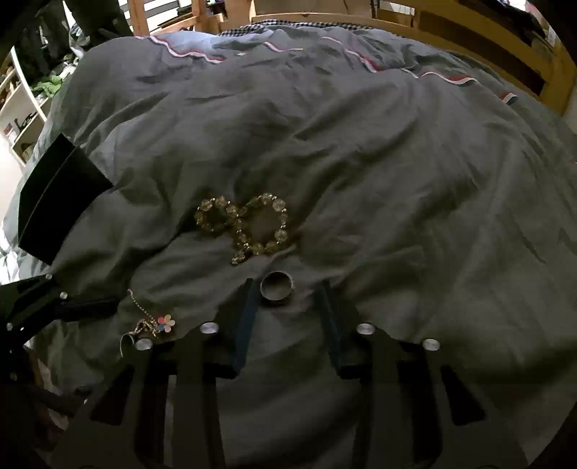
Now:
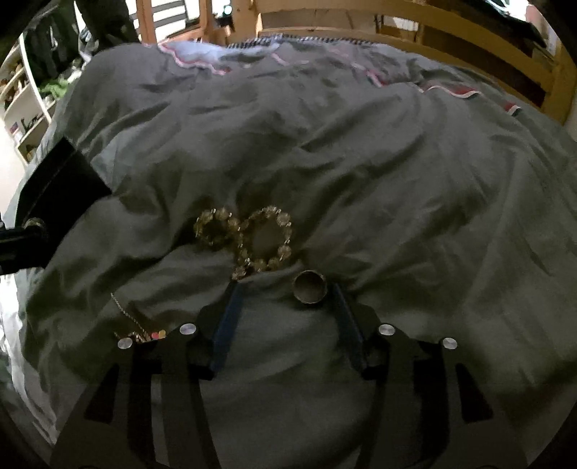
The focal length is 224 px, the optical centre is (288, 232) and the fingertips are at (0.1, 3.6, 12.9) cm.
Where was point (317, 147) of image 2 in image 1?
[311, 135]
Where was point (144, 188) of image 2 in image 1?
[146, 181]
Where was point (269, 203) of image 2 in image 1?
[265, 191]
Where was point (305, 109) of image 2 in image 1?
[299, 98]
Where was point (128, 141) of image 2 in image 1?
[126, 134]
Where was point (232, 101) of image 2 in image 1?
[228, 91]
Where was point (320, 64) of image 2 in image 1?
[313, 52]
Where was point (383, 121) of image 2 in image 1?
[377, 109]
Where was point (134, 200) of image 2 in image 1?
[136, 192]
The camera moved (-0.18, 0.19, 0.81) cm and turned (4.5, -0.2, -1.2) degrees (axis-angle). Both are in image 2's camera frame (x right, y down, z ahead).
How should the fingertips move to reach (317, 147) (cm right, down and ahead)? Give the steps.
In image 1: (311, 135)
Lens distortion: small
Without the rotation = (311, 135) rotated by (-4.5, 0.2, 1.2) degrees = (313, 156)
Shift in y = 156 - 147 = 9 px, too small to triangulate
Depth by eye: about 14.4 cm
Right of the camera: about 1.9 cm
Down from the camera: about -5.9 cm
Offset = (right, down, depth) - fingertips = (1.9, -5.9, 14.4) - (0.1, 3.6, 12.9) = (1.8, -9.5, 1.5) cm
Between the fingers? no
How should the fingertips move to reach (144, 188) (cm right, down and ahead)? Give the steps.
In image 1: (146, 181)
Lens distortion: too large to triangulate
Depth by eye: about 13.4 cm
Right of the camera: about -10.4 cm
Down from the camera: about -3.2 cm
Offset = (right, down, depth) - fingertips = (-10.4, -3.2, 13.4) - (0.1, 3.6, 12.9) = (-10.5, -6.8, 0.5) cm
Between the fingers? no
